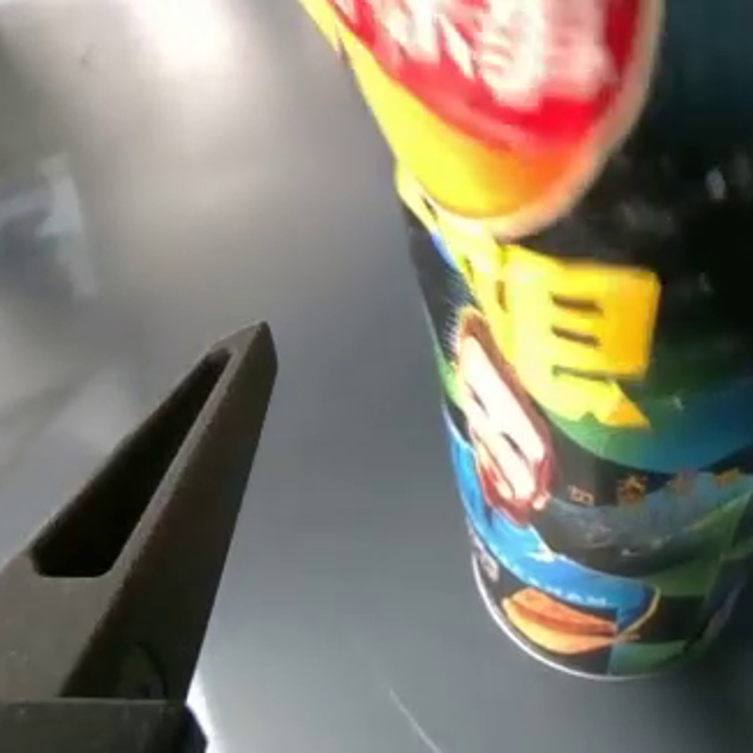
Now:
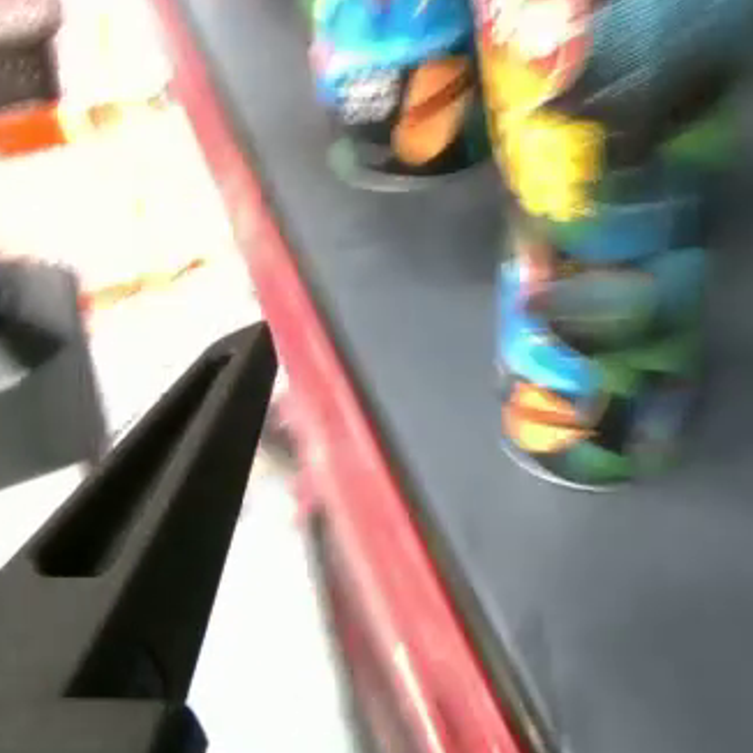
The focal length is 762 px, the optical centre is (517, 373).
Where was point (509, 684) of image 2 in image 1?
out of view
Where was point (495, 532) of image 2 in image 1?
out of view
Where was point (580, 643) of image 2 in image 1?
out of view
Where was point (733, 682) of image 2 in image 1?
out of view
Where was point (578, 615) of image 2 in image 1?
out of view
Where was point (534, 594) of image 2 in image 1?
out of view
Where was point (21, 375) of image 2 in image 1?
out of view
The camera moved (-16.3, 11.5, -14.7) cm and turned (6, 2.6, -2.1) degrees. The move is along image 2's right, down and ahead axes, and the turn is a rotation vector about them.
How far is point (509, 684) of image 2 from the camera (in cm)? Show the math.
Same point in image 1: out of view, so can't triangulate
Estimated depth: about 22.7 cm
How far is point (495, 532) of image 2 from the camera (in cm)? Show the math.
Same point in image 1: out of view, so can't triangulate
Estimated depth: about 25.9 cm
